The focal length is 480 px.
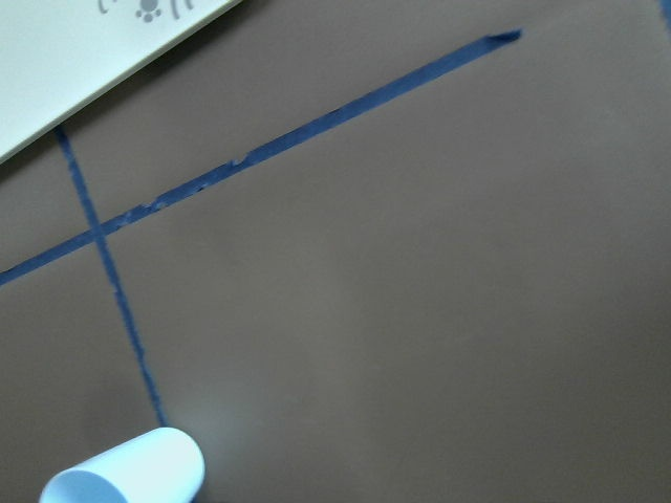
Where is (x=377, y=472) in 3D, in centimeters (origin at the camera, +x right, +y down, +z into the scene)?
(2.7, 14.8, 32.3)

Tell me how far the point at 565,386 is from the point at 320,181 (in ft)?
0.641

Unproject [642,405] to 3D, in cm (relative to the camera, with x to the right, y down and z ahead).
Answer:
(17.4, 8.9, 27.6)

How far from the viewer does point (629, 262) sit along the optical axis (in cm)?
27.2

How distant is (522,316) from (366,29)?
0.201 meters

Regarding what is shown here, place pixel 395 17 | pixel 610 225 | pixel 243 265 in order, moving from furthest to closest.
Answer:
pixel 243 265
pixel 395 17
pixel 610 225

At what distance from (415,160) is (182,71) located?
6.91 inches

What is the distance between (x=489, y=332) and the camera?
29.6cm

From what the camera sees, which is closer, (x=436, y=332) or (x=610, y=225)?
(x=610, y=225)

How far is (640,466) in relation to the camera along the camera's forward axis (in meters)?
0.279

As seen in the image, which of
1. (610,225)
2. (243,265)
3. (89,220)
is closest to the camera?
(610,225)

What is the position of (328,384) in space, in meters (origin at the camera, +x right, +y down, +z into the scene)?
(-0.006, 0.091, 0.328)

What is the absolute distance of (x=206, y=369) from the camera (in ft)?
1.159

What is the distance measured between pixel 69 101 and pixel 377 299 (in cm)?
27.5

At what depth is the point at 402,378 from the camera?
31.4cm

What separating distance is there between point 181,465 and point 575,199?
30.7cm

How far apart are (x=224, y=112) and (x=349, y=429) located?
0.231m

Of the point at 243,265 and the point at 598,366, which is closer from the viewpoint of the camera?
the point at 598,366

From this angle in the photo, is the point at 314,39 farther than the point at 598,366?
Yes

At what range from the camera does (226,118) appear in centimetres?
33.3

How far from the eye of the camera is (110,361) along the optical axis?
376mm

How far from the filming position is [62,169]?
0.375m

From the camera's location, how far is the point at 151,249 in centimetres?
35.8
